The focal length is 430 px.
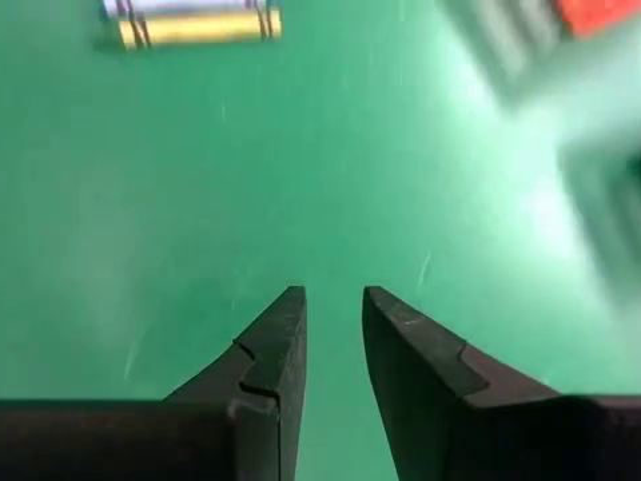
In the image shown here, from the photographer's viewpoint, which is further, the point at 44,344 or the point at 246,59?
the point at 246,59

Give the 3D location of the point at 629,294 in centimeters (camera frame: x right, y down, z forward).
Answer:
(19.8, 3.5, 28.4)

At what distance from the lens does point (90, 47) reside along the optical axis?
0.619ft

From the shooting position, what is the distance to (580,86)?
0.303 metres

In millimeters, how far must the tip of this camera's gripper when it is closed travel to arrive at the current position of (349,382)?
109

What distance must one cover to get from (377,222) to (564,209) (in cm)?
13.3

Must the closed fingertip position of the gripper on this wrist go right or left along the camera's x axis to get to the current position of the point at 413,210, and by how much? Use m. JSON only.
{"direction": "right", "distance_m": 0.043}

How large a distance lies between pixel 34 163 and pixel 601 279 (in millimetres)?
317

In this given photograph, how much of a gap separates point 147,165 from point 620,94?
32.6cm

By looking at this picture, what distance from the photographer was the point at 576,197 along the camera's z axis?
0.926 ft

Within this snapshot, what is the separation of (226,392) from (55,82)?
18.2 centimetres

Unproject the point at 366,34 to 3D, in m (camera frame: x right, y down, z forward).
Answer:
(0.026, -0.117, 0.245)

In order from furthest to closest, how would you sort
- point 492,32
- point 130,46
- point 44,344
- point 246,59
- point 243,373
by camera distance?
1. point 492,32
2. point 246,59
3. point 130,46
4. point 44,344
5. point 243,373

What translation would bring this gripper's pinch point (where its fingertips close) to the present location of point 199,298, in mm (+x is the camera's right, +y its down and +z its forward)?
(-59, 8, 78)

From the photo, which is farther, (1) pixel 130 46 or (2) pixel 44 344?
(1) pixel 130 46

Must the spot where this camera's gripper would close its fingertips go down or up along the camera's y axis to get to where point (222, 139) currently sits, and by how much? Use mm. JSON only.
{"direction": "up", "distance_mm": 65}

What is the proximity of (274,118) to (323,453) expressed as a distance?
16.0 centimetres

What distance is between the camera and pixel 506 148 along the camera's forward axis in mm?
268

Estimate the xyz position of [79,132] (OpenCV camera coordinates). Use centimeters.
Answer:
(-10.3, -4.6, 18.1)

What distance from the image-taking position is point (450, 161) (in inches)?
9.86

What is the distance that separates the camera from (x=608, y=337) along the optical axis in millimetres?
271

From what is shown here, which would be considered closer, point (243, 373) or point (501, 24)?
point (243, 373)

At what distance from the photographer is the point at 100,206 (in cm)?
17.9

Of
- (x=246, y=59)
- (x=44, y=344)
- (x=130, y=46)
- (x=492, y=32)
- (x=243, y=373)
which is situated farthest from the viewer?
(x=492, y=32)

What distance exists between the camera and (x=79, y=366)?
0.546 ft

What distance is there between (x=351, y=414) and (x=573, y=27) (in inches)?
11.73

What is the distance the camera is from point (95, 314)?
6.76 inches
